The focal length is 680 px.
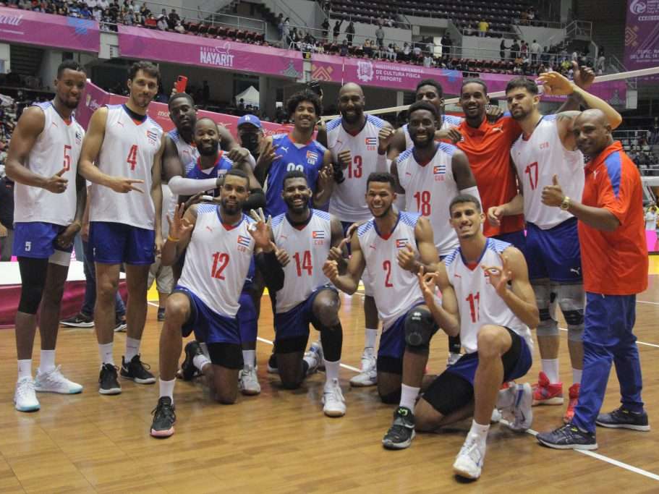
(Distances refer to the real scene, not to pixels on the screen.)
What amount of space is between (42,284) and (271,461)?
80.7 inches

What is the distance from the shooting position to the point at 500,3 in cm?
3559

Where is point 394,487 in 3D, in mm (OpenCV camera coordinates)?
(313, 1160, 3273)

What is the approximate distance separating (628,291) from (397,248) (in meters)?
1.45

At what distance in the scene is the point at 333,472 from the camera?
136 inches

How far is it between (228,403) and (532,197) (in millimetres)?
2534

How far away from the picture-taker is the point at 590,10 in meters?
35.6

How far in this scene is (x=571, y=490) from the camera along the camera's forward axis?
3.29 metres

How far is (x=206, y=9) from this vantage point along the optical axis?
27842mm

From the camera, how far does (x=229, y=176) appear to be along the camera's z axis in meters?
4.48

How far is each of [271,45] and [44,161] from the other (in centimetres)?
2305

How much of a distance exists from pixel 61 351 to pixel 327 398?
288cm

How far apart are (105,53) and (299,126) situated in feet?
61.2

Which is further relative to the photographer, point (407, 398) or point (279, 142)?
point (279, 142)

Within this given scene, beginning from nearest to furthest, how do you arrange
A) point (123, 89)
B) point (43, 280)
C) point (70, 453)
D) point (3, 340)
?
point (70, 453) → point (43, 280) → point (3, 340) → point (123, 89)

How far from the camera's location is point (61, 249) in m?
4.60

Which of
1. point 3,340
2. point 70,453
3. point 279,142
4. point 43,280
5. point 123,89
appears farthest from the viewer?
point 123,89

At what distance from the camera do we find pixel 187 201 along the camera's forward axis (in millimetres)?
5077

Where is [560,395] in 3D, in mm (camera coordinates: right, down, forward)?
(1647, 1064, 4876)

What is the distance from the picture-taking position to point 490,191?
16.6 feet

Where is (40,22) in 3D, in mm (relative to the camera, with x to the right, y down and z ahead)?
(-9005, -7001, 20979)

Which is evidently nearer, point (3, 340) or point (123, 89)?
point (3, 340)
